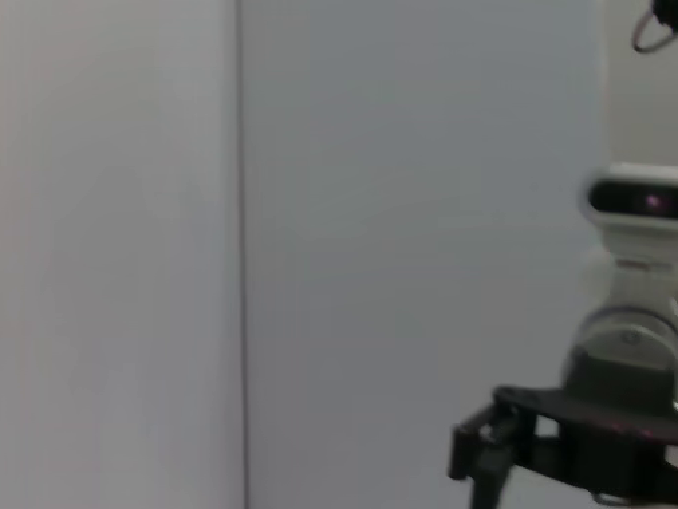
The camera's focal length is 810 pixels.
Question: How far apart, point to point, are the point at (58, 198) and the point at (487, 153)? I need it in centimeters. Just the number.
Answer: 42.3

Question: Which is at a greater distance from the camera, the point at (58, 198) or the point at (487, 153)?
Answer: point at (487, 153)

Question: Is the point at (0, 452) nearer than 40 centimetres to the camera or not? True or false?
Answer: false

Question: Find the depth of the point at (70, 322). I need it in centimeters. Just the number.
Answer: 63.3

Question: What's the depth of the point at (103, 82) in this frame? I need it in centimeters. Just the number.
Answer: 69.0

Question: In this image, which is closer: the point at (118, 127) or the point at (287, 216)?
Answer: point at (118, 127)

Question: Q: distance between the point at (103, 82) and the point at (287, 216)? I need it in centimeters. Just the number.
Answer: 27.6

